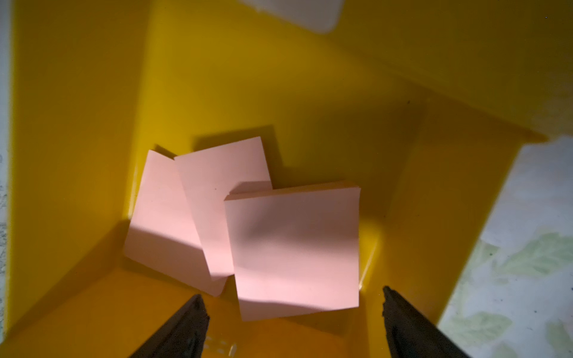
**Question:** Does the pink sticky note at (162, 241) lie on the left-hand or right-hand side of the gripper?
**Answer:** left

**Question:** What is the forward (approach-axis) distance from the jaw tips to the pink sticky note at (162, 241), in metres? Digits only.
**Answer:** 0.051

